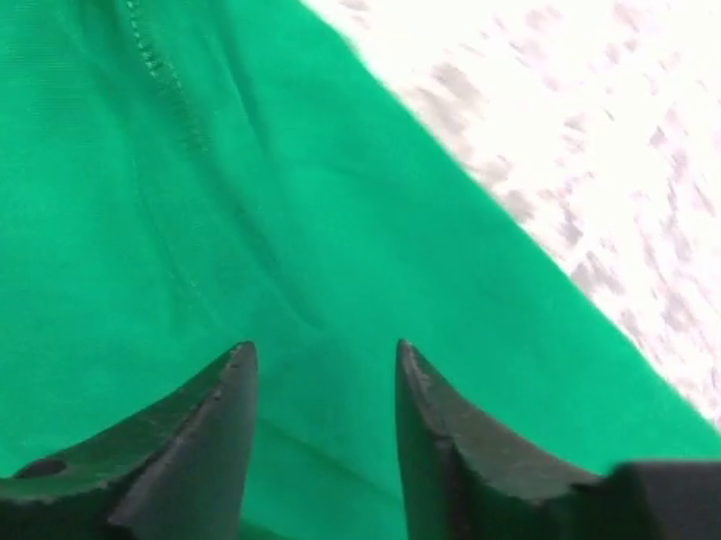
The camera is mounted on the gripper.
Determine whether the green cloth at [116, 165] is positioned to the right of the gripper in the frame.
no
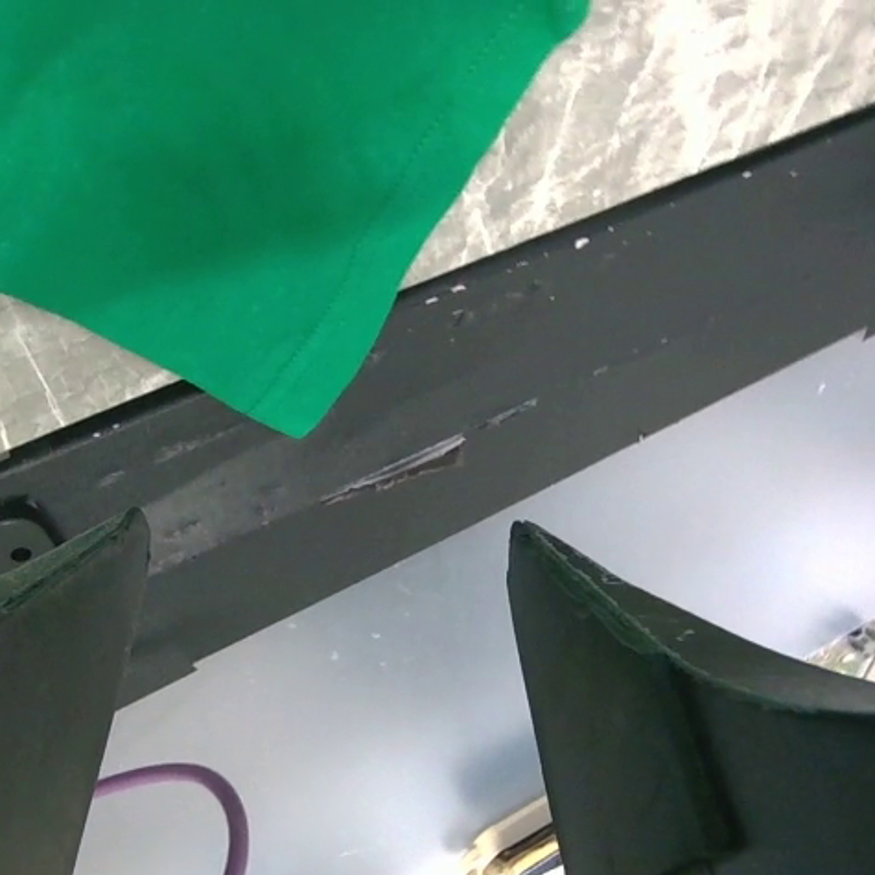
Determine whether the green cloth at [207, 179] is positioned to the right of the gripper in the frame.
no
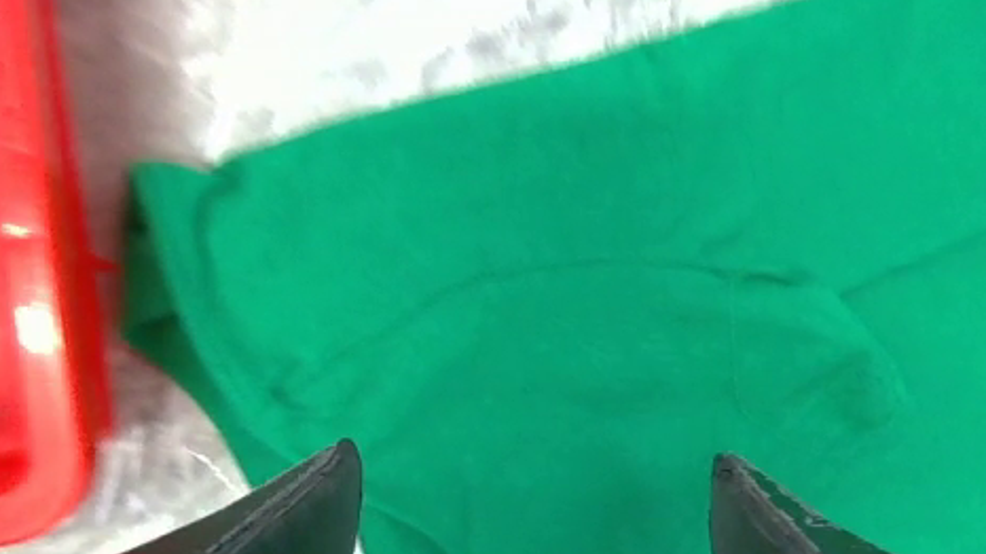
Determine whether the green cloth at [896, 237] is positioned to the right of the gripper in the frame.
yes
